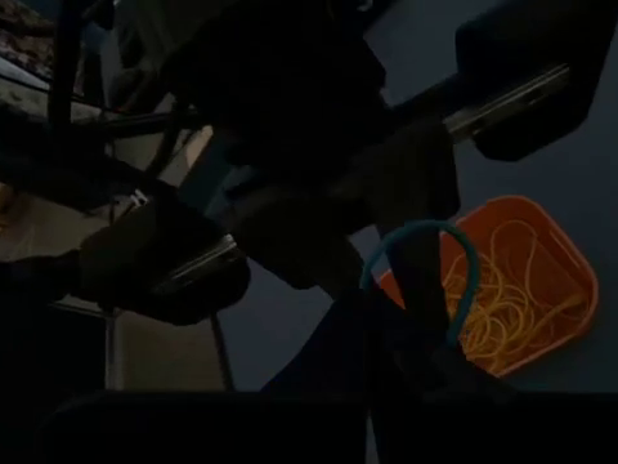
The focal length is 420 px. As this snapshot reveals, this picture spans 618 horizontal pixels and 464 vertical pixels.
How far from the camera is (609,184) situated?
30.0 centimetres

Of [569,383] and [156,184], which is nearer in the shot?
[569,383]

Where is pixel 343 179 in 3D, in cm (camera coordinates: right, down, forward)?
(1.2, -1.8, 14.3)

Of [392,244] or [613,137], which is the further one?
[613,137]

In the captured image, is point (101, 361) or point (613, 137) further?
point (101, 361)

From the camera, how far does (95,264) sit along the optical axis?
149mm

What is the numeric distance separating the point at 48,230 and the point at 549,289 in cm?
426.2

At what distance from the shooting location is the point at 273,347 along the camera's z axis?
0.474 m

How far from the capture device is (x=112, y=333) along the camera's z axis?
2.634m

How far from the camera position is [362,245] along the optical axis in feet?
1.439

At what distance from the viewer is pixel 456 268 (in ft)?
1.089

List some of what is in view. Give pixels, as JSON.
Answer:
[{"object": "teal rubber band", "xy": [457, 263]}]

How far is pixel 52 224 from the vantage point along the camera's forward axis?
372.8 centimetres

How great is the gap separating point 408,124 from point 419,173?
0.017m

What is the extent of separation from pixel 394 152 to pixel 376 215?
0.023 m

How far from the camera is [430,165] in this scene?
13.5cm

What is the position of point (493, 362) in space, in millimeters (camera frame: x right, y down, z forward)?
(131, 93, 288)

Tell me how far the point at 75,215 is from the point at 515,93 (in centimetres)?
386.5
